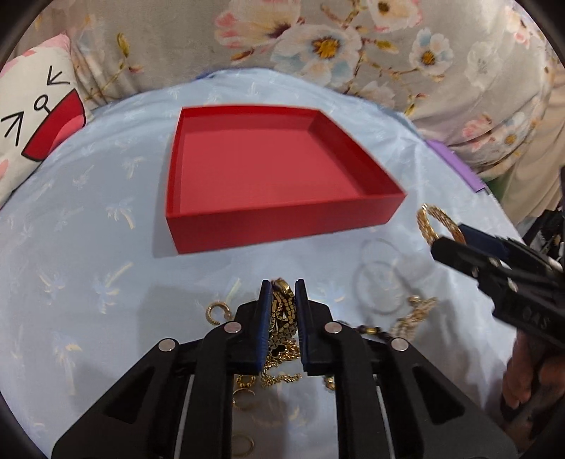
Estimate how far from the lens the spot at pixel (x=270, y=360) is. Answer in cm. approximately 13.1 centimetres
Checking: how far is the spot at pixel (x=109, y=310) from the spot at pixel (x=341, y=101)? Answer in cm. approximately 56.7 centimetres
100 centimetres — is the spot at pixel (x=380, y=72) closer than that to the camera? yes
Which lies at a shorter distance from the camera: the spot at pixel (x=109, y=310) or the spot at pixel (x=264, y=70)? the spot at pixel (x=109, y=310)
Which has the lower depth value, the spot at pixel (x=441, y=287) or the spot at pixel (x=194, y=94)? the spot at pixel (x=441, y=287)
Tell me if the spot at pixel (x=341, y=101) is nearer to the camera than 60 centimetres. yes
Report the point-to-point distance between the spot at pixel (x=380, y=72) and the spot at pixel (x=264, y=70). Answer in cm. approximately 31.6 centimetres
